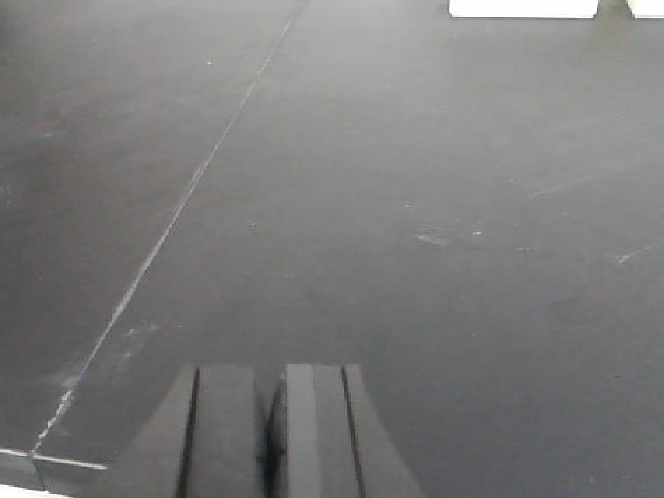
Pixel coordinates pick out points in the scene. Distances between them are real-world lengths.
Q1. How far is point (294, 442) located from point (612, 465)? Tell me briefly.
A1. About 21.3 cm, straight-line.

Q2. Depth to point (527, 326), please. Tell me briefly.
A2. Depth: 32.8 cm.

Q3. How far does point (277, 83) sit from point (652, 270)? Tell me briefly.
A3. That's roughly 32.6 cm.

